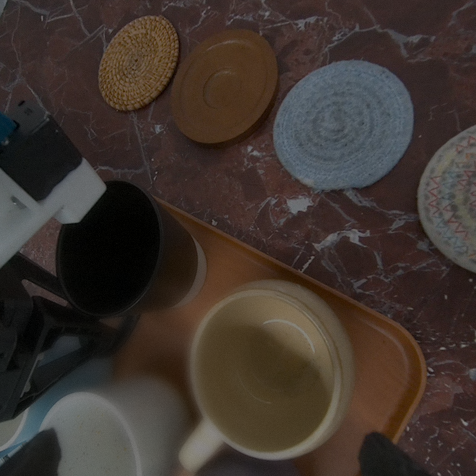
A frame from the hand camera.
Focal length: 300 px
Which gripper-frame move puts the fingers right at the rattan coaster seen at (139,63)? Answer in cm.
left: 7.0 centimetres, then up: 13.0 centimetres, then forward: 34.7 centimetres

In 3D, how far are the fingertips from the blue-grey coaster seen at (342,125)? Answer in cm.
roughly 25.6 centimetres

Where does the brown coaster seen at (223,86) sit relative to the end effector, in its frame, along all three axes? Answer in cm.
right: 2.3 centimetres, then up: 10.5 centimetres, then forward: 28.2 centimetres

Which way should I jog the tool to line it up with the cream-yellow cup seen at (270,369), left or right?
right

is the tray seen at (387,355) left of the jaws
no

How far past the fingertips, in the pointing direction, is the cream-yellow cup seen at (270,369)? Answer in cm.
roughly 12.6 centimetres

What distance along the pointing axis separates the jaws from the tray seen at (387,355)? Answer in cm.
roughly 11.0 centimetres

